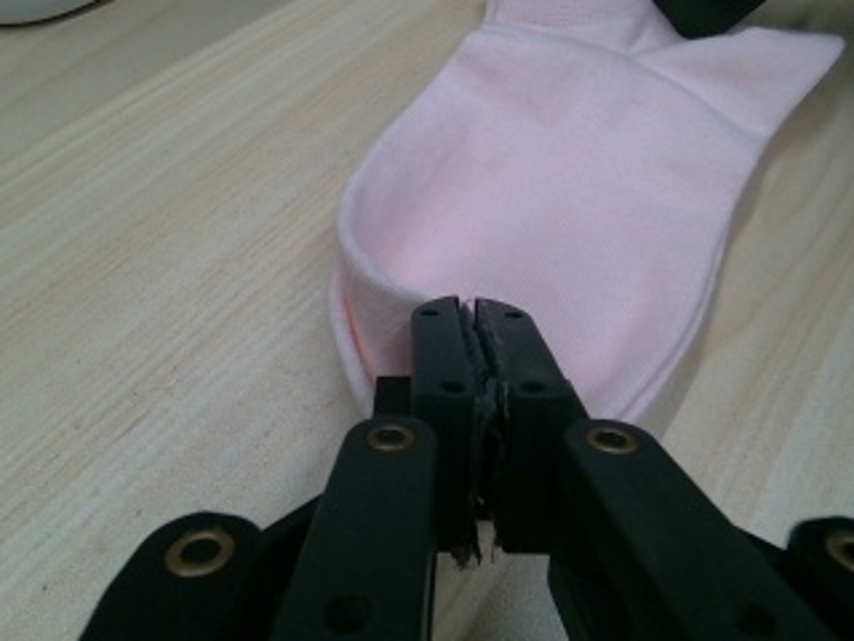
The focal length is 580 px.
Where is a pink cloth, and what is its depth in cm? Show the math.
Position in the image: (543, 190)
Endpoints: (398, 118), (714, 281)
Size in pixels = √((714 - 398)² + (281 - 118)²) = 356 px
Actual size ≈ 7.6 cm
Distance from the camera = focal length · actual size / size in pixels = 580 · 7.6 / 356 = 12.4 cm
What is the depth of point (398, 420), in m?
0.071
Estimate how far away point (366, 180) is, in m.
0.119
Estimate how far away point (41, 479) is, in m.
0.105
